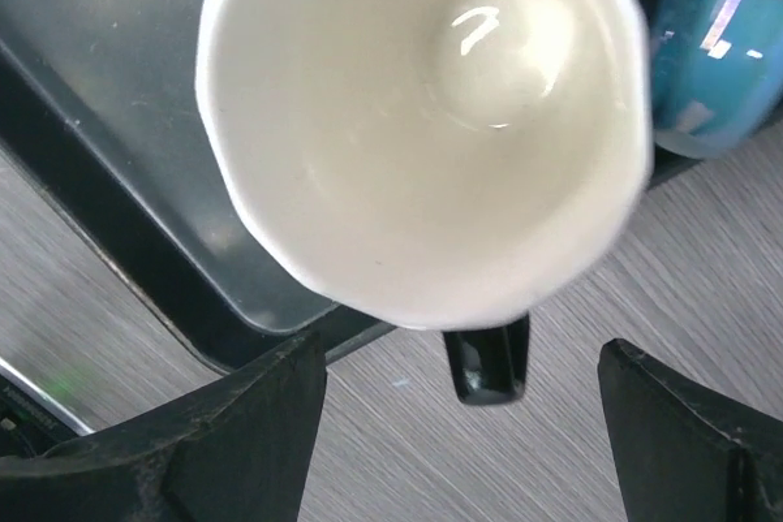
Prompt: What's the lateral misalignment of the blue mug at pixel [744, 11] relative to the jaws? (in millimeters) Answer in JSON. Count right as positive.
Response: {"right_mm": 48}

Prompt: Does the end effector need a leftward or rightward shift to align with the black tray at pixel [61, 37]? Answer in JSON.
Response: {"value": "left"}

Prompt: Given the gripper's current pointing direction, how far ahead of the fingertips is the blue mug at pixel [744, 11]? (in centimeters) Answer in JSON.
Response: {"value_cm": 1.1}

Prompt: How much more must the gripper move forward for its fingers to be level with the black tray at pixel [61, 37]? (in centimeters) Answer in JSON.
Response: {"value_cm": 13.7}

